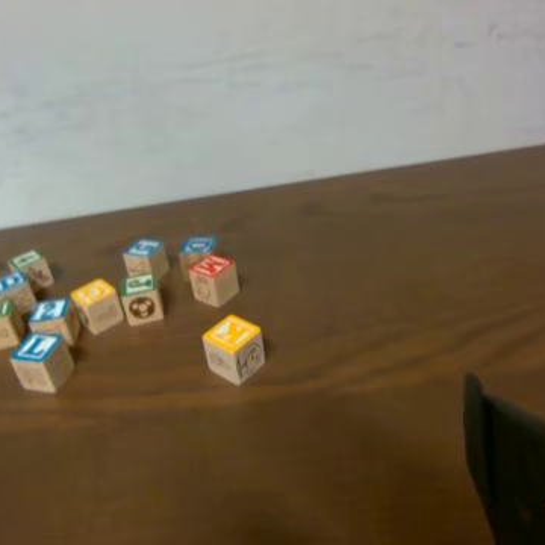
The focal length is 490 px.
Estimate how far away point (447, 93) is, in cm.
57.1
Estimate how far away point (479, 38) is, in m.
0.54
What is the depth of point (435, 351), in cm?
33.4
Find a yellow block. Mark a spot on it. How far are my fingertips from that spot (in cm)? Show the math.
Where the fingertips would meet: pixel (206, 450), depth ≈ 9.5 cm
Yellow block: pixel (233, 332), depth ≈ 33.8 cm
Forward = object depth - fingertip depth = 33.8 - 9.5 = 24.3 cm
Right of the fingertips ≈ 1.9 cm
Down from the fingertips ≈ 0.8 cm
Straight-line distance = sqrt(forward^2 + right^2 + down^2) = sqrt(24.3^2 + 1.9^2 + 0.8^2) = 24.4 cm
